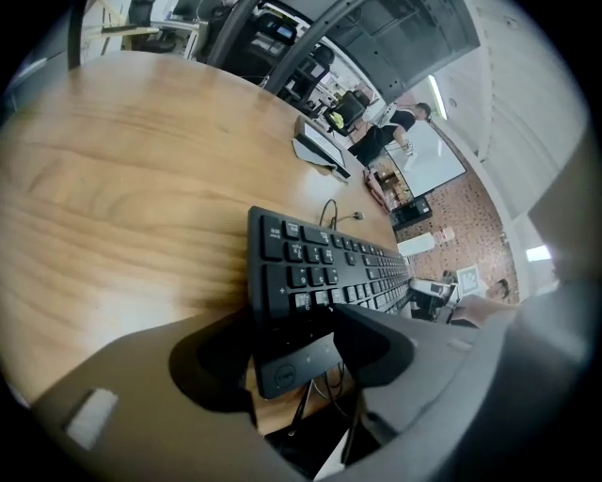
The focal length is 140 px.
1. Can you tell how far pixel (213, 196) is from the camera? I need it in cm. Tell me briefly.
The depth of pixel (213, 196) is 10.7 cm.
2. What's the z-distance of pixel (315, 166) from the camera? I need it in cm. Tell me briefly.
Looking through the camera, pixel (315, 166) is about 23.6 cm away.
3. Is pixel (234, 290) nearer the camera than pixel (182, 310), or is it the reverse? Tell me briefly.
Looking at pixel (234, 290) and pixel (182, 310), what sits nearer the lens is pixel (182, 310).
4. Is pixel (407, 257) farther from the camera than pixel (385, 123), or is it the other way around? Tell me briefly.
Measured from the camera, the farther of pixel (407, 257) and pixel (385, 123) is pixel (407, 257).
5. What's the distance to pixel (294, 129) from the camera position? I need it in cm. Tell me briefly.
Along the camera's viewing axis, pixel (294, 129) is 24.8 cm out.
